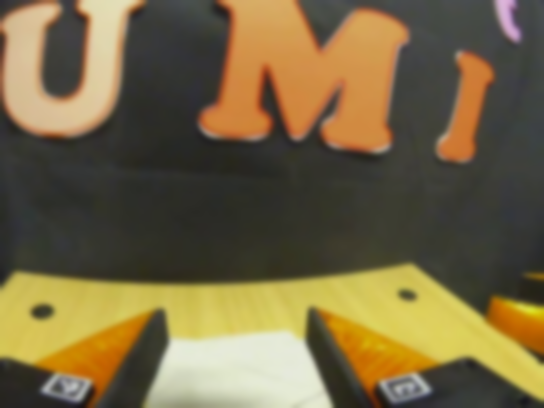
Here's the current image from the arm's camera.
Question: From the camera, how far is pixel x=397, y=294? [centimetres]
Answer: 71.2

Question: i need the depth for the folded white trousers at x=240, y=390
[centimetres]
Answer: 36.2

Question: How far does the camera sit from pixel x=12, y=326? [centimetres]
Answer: 34.4

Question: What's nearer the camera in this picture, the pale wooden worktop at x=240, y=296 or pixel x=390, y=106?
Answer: pixel x=390, y=106

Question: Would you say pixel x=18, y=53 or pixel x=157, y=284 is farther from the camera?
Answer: pixel x=157, y=284

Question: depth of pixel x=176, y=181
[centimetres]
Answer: 48.3

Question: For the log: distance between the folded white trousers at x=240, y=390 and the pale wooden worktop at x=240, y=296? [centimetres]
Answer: 30.8

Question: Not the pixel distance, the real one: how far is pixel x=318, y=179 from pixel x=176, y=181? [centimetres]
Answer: 25.8

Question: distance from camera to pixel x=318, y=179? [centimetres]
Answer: 52.9

